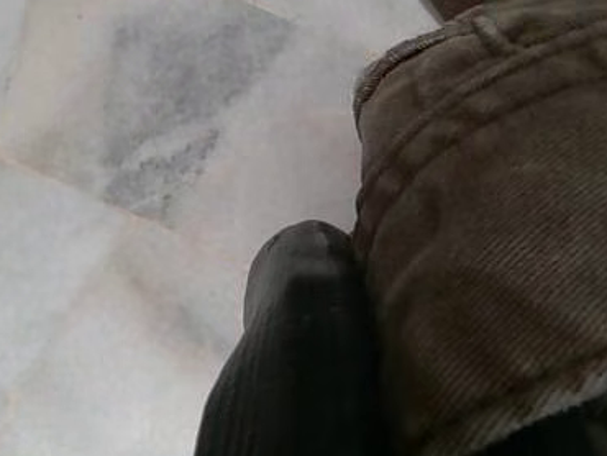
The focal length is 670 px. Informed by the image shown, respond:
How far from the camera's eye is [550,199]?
65 mm

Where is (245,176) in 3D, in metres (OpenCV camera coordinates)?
(-0.059, -0.052, 0.678)

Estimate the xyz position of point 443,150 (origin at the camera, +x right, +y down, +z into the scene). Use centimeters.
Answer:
(1.6, -0.9, 7.5)

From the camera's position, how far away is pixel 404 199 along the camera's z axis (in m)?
0.075

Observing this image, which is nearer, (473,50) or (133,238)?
(473,50)

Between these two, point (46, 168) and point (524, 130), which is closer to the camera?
point (524, 130)

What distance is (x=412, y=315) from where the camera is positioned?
0.210 feet

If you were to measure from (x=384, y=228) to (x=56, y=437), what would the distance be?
0.706 metres

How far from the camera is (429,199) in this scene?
0.237 ft

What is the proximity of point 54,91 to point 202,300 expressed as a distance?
0.258 meters

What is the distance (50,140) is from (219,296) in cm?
23.2

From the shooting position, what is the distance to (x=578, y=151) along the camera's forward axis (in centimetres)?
6.8

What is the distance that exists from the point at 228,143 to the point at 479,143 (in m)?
0.613

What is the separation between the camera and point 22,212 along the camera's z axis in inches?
26.78

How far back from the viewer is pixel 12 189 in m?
0.678

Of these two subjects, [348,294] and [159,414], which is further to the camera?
[159,414]

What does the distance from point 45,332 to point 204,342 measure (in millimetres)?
164

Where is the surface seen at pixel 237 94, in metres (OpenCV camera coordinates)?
(-0.067, -0.135, 0.669)

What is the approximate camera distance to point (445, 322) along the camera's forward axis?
0.201ft

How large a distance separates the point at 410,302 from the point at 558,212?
0.055 feet

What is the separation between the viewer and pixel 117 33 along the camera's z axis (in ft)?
2.170
